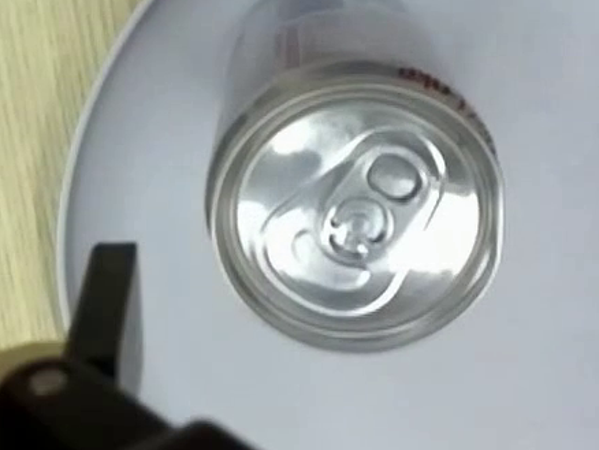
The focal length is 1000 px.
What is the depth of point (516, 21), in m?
0.274
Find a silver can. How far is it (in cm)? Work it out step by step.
Location: (354, 185)
Opposite edges: (212, 162), (497, 162)
Apparent size = 497 - 212 = 285 px
Physical size ≈ 5.1 cm
Depth = focal length * physical size / apparent size = 1000 * 5.1 / 285 = 17.9 cm
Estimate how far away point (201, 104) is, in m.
0.281
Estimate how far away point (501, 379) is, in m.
0.314
